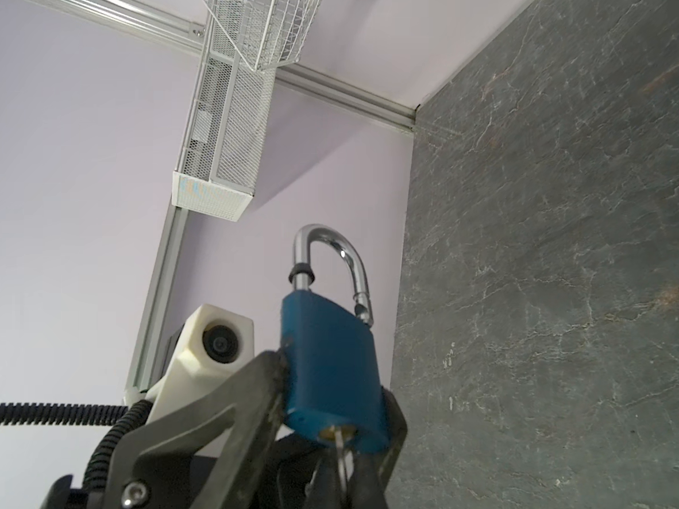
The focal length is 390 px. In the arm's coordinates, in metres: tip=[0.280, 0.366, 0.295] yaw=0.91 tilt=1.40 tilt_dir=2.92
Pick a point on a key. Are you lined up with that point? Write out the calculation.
Key: pixel (343, 458)
Spot straight below the gripper: (339, 478)
Error right in the image: about 0.000 m
Error up in the image: about 0.005 m
Image right, in the arm's axes = (cos(yaw), sin(yaw)) = (cos(0.91), sin(0.91)) = (0.614, 0.790)
Image up, in the arm's axes = (-sin(yaw), cos(yaw)) = (-0.790, 0.614)
Move = error right * image right + error up * image up = 0.000 * (0.614, 0.790) + 0.005 * (-0.790, 0.614) = (-0.004, 0.003) m
Target = tip + move = (0.280, 0.366) + (-0.004, 0.003) = (0.276, 0.369) m
Distance to move = sqrt((-0.004)^2 + 0.003^2) = 0.005 m
Lined up (within 0.02 m)? 0.005 < 0.02, so yes
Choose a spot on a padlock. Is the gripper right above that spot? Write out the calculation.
Padlock: pixel (332, 366)
Spot straight below the gripper: (339, 478)
Error right in the image: about 0.000 m
Error up in the image: about 0.026 m
Image right, in the arm's axes = (cos(yaw), sin(yaw)) = (cos(0.91), sin(0.91)) = (0.614, 0.790)
Image up, in the arm's axes = (-sin(yaw), cos(yaw)) = (-0.790, 0.614)
Move = error right * image right + error up * image up = 0.000 * (0.614, 0.790) + 0.026 * (-0.790, 0.614) = (-0.021, 0.016) m
Target = tip + move = (0.280, 0.366) + (-0.021, 0.016) = (0.259, 0.382) m
Distance to move = sqrt((-0.021)^2 + 0.016^2) = 0.026 m
Lined up (within 0.02 m)? 0.026 >= 0.02, so no
